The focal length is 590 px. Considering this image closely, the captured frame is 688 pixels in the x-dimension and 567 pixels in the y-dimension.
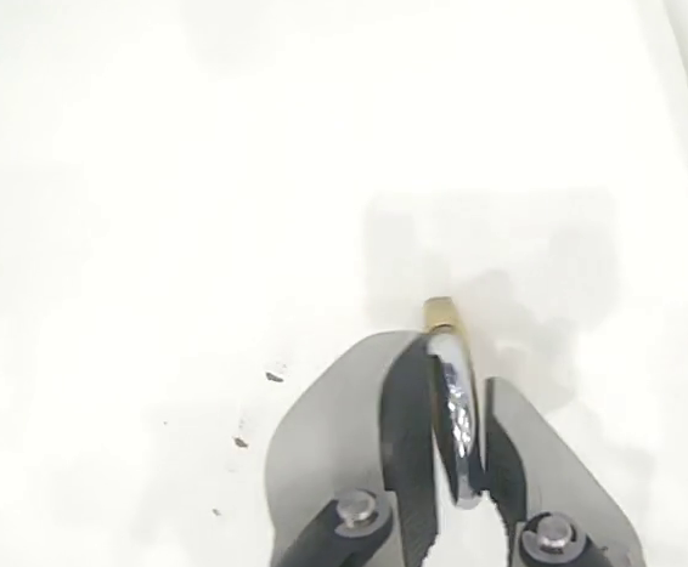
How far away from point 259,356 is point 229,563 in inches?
2.81

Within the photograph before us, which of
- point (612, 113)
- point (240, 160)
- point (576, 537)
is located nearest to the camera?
point (576, 537)

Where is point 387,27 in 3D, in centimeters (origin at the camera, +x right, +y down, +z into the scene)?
(1.2, -6.4, 16.0)

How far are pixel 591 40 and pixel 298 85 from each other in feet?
0.249

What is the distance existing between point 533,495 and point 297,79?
125 mm

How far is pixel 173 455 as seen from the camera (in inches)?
7.32

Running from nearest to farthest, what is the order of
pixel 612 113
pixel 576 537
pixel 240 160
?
pixel 576 537 < pixel 612 113 < pixel 240 160

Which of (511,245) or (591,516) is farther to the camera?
(511,245)

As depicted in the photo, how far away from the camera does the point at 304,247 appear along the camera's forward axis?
0.171 meters

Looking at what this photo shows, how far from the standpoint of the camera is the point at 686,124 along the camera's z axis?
0.146 meters

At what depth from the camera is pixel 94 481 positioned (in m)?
0.192

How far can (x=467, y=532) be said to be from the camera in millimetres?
169

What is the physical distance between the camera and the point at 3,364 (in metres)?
0.194

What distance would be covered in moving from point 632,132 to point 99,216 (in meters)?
0.147

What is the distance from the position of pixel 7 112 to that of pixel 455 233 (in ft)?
0.414

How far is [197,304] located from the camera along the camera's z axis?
179 millimetres

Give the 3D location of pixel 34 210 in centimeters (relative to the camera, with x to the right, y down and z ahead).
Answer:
(-8.6, -1.9, 18.6)

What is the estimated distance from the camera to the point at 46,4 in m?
0.179

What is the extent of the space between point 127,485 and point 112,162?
9.6 cm

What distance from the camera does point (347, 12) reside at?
0.533 ft

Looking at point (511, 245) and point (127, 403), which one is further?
point (127, 403)

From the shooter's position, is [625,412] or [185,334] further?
[185,334]

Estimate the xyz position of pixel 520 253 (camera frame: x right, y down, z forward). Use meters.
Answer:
(0.048, -0.009, 0.158)
